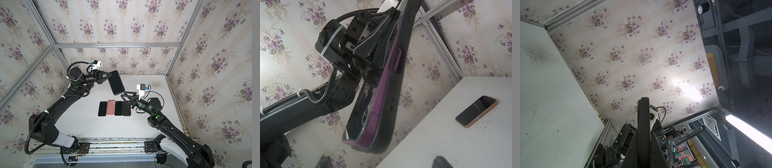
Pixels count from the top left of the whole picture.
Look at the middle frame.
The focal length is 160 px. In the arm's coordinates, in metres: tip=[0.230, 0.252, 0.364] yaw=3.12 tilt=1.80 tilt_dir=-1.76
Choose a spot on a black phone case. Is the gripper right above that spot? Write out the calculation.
Black phone case: at (384, 138)
Spot straight below the gripper: (379, 163)
Error right in the picture ≈ 0.012 m
Error up in the picture ≈ -0.002 m
Picture right, in the arm's axes = (cos(yaw), sin(yaw)) = (cos(3.12), sin(3.12)) = (-1.000, 0.022)
Picture up, in the arm's axes = (-sin(yaw), cos(yaw)) = (-0.022, -1.000)
Move = error right × picture right + error up × picture up = 0.012 × (-1.000, 0.022) + (-0.002) × (-0.022, -1.000) = (-0.012, 0.002) m
New position = tip + move = (0.230, 0.252) + (-0.012, 0.002) = (0.218, 0.254) m
Length of the move = √((-0.012)² + 0.002²) = 0.012 m
Lined up (within 0.02 m)? 0.012 < 0.02, so yes
